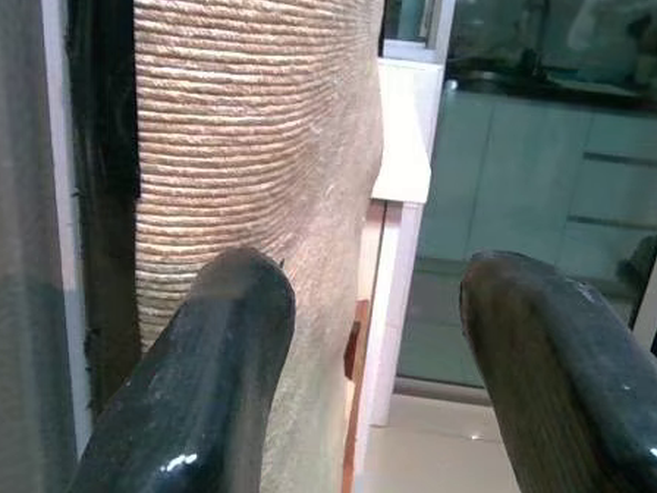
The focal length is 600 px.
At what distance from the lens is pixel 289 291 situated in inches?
3.92

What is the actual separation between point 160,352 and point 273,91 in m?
0.059

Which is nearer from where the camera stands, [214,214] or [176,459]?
[176,459]

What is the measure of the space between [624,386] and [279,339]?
4.7 centimetres

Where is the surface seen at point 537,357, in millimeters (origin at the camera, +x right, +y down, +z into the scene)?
(25, 13, 73)

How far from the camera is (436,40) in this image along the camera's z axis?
3.304ft

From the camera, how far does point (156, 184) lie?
107mm

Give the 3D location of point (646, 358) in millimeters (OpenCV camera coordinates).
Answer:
(35, 12, 66)

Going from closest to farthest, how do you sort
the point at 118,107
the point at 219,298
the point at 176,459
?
the point at 176,459 → the point at 219,298 → the point at 118,107

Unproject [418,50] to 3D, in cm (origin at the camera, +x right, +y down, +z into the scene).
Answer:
(15.3, -33.2, 99.7)

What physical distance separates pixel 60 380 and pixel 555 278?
10.5 cm

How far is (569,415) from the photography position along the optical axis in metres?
0.065

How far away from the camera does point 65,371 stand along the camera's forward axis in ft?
0.430

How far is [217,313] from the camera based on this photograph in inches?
2.94

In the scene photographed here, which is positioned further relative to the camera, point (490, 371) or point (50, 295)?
point (50, 295)

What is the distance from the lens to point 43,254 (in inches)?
4.65

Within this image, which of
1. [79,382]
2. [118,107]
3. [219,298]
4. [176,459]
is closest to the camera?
[176,459]

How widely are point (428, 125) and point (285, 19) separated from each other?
73.4 cm

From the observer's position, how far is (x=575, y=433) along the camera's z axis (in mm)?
64

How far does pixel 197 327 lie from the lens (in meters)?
0.072

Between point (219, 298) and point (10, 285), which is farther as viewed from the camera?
point (10, 285)

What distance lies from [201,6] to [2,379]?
8.8 centimetres

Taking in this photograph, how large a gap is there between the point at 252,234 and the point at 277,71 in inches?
1.25
